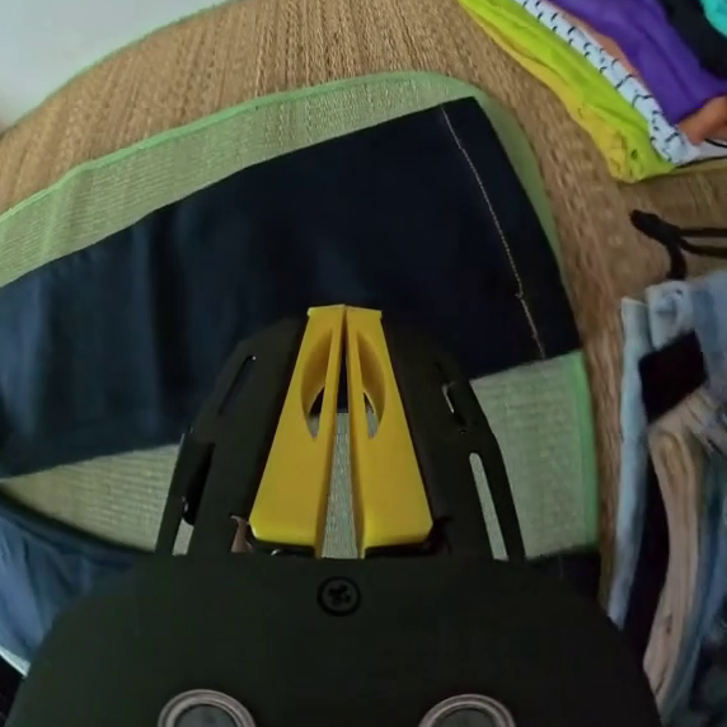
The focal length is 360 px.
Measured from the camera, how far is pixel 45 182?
30.1cm

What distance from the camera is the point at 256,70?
26.7 centimetres

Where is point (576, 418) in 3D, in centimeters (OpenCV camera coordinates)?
(12.9, 3.6, 19.7)

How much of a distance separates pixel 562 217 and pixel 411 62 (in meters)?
0.193

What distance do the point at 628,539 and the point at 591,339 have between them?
4.95 inches

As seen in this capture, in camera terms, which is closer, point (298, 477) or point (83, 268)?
point (298, 477)

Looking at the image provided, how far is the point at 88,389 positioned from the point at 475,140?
369 mm

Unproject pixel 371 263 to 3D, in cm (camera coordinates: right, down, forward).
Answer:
(0.6, -6.4, 22.4)

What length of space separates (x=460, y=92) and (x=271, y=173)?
17.0 cm

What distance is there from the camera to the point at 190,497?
2.58 inches

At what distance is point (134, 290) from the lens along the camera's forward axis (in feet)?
0.822

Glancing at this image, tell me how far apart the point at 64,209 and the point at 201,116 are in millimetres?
191

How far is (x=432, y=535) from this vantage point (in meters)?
0.066

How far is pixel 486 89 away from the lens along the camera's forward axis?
0.233 meters

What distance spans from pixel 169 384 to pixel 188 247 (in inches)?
4.19

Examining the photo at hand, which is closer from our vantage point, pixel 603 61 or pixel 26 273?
pixel 603 61

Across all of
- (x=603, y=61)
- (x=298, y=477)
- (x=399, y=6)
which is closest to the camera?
(x=298, y=477)

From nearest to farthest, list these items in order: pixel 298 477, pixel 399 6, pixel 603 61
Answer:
1. pixel 298 477
2. pixel 603 61
3. pixel 399 6

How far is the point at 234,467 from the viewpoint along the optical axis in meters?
0.069

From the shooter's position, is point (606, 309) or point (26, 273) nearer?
point (606, 309)

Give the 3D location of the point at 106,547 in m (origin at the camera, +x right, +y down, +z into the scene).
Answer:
(-0.206, 0.158, 0.228)

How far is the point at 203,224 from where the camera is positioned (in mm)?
247

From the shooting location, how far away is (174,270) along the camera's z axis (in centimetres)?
24.6
